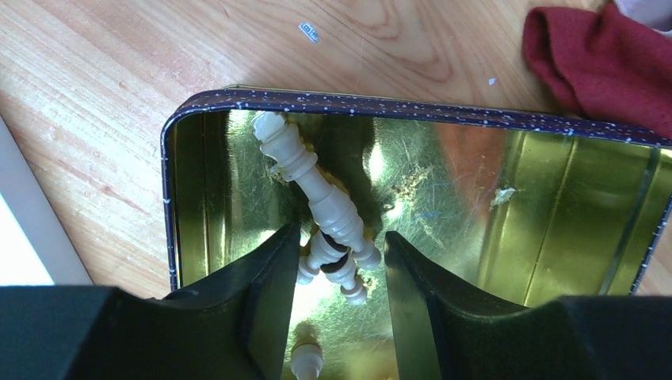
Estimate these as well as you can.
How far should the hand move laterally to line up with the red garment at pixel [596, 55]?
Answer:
10.7 centimeters to the right
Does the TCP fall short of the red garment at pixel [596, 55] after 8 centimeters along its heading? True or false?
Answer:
False
